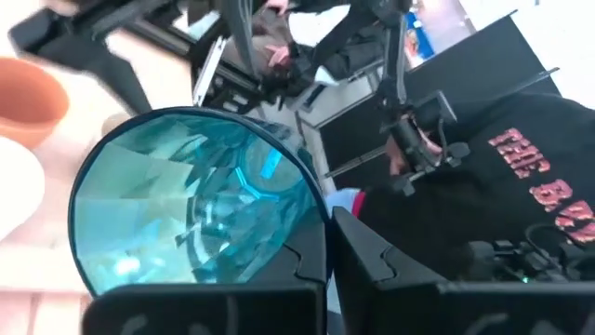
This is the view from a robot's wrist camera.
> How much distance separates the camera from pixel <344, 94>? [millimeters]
about 3216 mm
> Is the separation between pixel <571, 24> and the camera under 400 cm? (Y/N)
Y
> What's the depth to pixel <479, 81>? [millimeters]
about 2052 mm
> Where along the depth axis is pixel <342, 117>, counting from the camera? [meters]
about 3.029 m
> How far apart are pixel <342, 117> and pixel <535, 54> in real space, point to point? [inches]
about 61.8 in
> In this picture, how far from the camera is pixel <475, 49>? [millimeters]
about 2112 mm
